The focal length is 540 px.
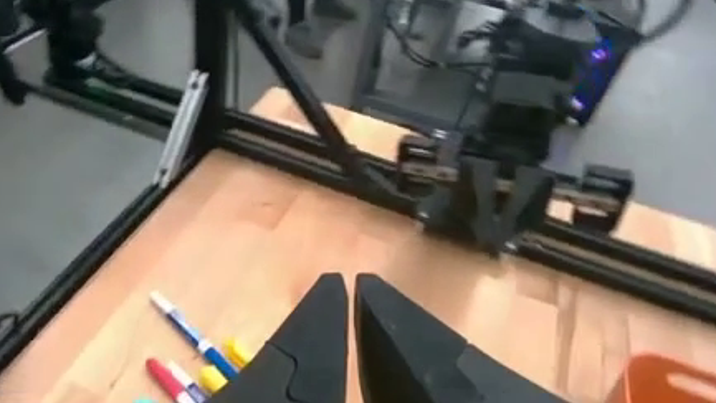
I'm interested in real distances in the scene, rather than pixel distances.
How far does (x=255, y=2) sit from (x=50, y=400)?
44.8 centimetres

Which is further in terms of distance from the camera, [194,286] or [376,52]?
[376,52]

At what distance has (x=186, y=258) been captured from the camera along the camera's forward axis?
0.56 m

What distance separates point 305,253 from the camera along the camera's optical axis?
1.979ft

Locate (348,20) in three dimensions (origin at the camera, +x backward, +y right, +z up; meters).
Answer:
(-2.772, -0.060, 0.926)

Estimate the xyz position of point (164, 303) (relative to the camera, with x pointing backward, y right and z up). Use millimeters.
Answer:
(-510, -193, -101)

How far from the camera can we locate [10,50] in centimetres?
58.3

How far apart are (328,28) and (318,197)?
2.19 metres

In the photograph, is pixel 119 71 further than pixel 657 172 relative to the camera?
No

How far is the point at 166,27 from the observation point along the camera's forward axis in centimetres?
263.2

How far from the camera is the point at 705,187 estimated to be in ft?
7.69

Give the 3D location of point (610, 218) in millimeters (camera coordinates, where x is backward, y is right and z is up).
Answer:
(-486, 214, -15)

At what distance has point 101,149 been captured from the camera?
1.90 metres

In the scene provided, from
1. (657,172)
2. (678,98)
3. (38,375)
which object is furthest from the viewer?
(678,98)

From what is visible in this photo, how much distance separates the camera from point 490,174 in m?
0.47

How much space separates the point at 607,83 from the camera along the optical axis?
2.38 meters

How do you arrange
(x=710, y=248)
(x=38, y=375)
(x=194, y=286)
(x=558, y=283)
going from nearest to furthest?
(x=38, y=375) → (x=194, y=286) → (x=558, y=283) → (x=710, y=248)

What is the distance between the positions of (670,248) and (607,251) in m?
0.10

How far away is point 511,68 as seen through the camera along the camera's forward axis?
1.606 ft

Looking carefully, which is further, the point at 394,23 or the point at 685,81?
the point at 685,81

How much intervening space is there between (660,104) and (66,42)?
2845 mm

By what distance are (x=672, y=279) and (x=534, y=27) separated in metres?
0.37

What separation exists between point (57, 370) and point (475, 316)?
0.42m
